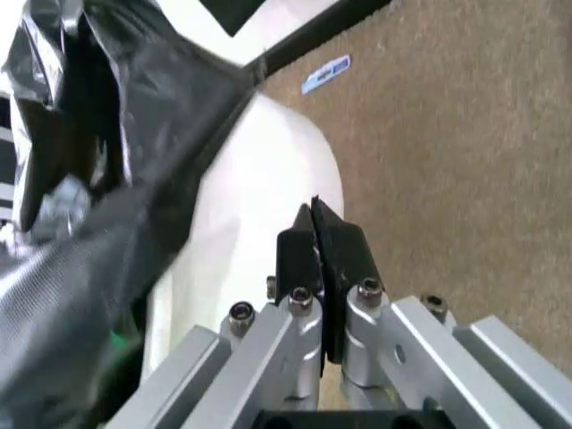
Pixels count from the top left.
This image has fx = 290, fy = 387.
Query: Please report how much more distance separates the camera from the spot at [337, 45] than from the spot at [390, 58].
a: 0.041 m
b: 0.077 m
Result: b
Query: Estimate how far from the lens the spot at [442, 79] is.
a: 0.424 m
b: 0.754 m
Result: a
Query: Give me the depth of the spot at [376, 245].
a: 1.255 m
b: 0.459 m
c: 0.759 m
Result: b
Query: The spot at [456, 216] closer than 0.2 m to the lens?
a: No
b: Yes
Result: a
